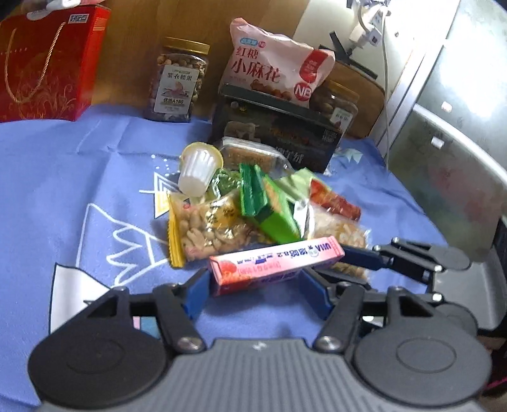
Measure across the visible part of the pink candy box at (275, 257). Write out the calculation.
True span ≈ 2.5 cm
Edge pixels: (273, 246), (280, 278)
Span in the image = √((280 - 273)² + (278 - 246)²) = 33 px
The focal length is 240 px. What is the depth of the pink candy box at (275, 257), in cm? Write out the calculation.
Depth = focal length · true span / span in the image = 240 · 2.5 / 33 = 18.2 cm
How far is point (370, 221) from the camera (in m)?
0.332
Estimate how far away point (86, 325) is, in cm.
5.7
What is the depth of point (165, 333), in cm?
6.5
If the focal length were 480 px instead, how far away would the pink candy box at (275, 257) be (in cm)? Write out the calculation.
Depth = focal length · true span / span in the image = 480 · 2.5 / 33 = 36.4 cm
